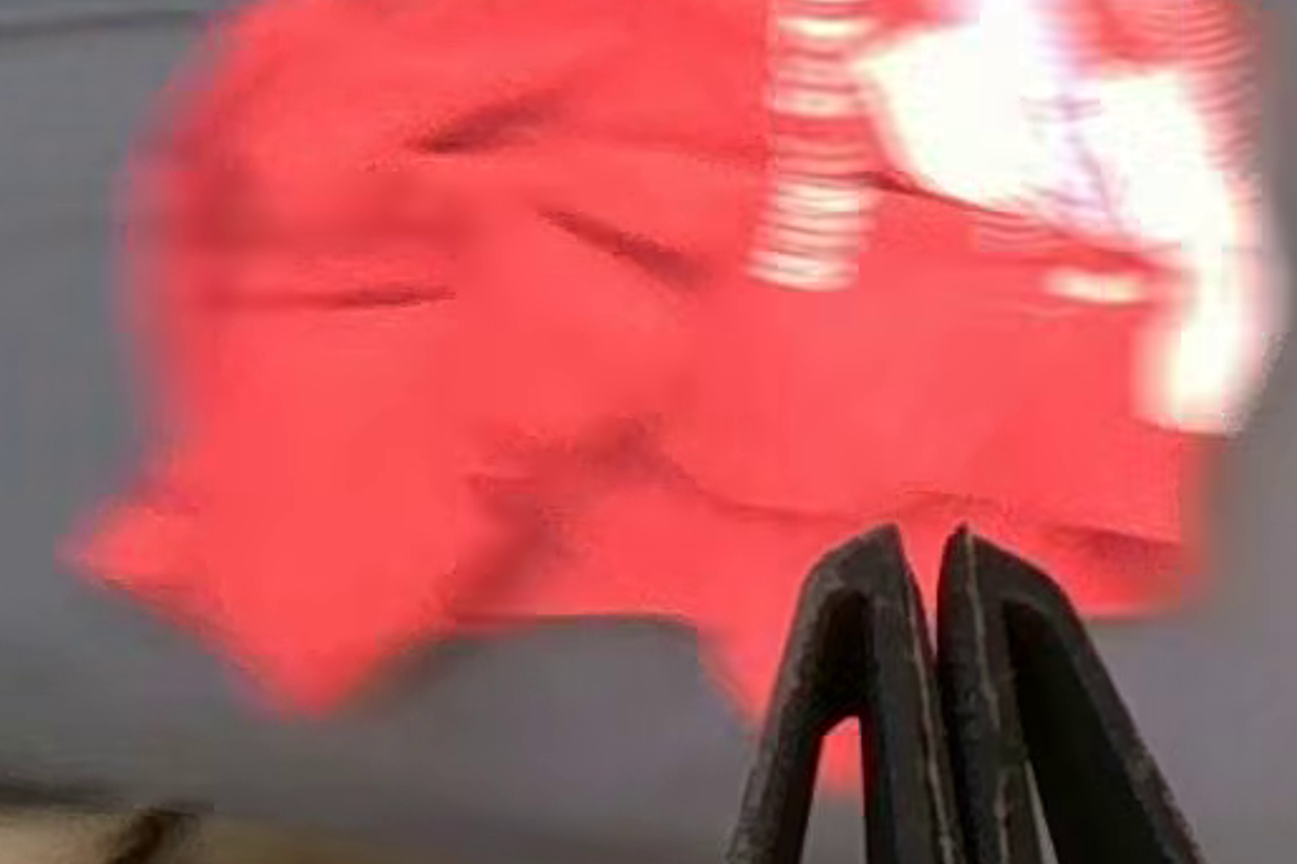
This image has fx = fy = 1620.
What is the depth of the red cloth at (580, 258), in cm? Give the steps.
True size ≈ 29.1 cm
Opposite edges: (134, 258), (1268, 258)
Size in pixels = 1268 - 134 = 1134 px
Distance from the camera = focal length · true size / size in pixels = 1620 · 29.1 / 1134 = 41.6 cm
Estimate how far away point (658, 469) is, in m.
0.418
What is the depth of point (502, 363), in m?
0.403
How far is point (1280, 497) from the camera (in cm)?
43.4
